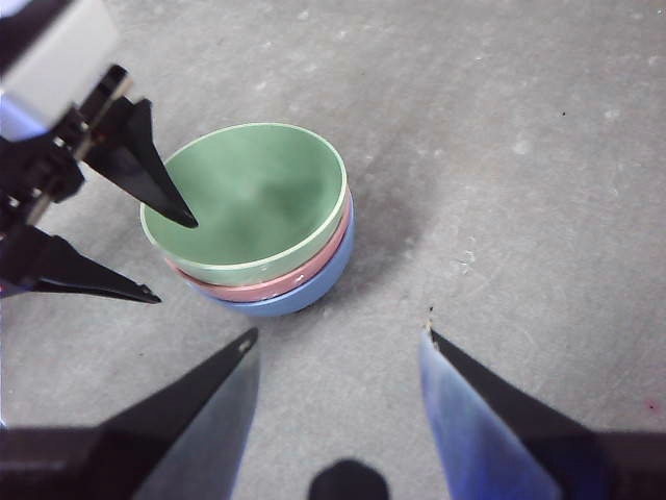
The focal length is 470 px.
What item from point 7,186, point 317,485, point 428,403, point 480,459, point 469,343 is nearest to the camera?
point 480,459

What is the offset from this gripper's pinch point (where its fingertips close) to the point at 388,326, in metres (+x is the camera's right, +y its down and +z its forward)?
(0.039, 0.037, 0.246)

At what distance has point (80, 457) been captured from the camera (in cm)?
5.3

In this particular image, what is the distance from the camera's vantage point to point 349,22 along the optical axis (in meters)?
0.613

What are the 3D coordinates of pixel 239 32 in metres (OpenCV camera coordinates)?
(-0.141, -0.300, 0.655)

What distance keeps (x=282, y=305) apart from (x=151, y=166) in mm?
132

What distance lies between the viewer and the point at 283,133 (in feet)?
1.209

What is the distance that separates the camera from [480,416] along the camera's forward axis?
0.293ft

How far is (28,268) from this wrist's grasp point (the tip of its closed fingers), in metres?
0.180

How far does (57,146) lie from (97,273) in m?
0.070

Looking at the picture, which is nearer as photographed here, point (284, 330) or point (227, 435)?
point (227, 435)

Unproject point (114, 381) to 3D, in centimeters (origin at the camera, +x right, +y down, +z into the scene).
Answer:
(-19.5, 11.5, 40.7)

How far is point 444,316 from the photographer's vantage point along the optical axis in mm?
374

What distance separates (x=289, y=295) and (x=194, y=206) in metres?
0.115

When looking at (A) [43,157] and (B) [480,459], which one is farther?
(A) [43,157]

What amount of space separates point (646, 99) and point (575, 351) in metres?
0.266

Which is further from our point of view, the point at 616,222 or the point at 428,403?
the point at 616,222

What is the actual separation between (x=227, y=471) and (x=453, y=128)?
1.425ft

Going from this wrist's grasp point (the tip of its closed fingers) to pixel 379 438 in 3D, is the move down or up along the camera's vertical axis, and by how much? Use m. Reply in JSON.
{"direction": "down", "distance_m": 0.110}

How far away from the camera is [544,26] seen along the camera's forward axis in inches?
20.76

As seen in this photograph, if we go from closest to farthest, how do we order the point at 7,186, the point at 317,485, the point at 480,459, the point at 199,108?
the point at 480,459, the point at 7,186, the point at 317,485, the point at 199,108

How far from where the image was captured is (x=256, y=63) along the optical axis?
0.610m

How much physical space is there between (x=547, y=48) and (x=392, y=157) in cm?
21.3

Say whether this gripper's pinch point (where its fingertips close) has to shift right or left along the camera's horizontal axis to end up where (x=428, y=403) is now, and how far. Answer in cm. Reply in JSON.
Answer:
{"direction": "right", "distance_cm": 2.2}

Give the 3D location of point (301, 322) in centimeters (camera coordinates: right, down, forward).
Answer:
(-3.4, 6.3, 39.8)

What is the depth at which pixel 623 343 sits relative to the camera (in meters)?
0.334

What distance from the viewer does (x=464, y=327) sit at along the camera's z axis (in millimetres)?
365
